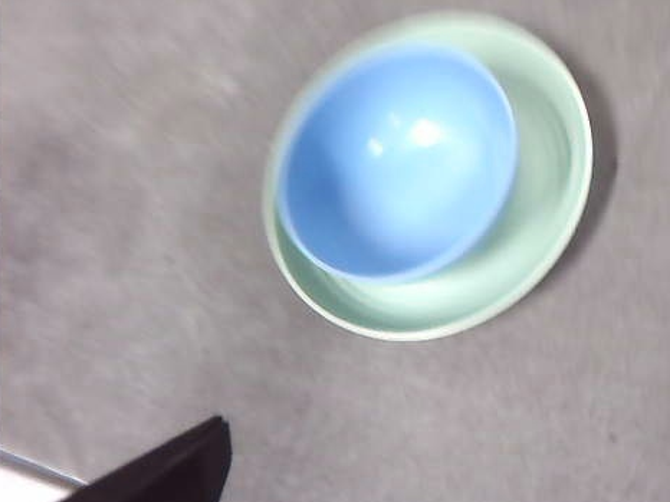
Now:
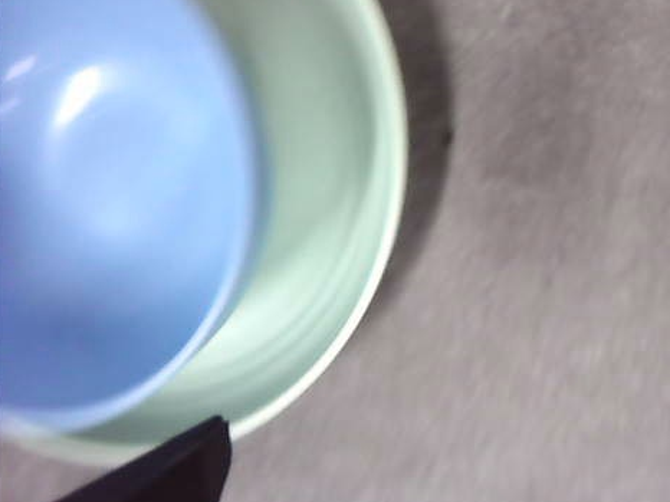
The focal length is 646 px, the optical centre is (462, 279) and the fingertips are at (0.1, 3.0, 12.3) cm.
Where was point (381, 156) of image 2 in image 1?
[575, 172]
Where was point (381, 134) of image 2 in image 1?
[576, 160]
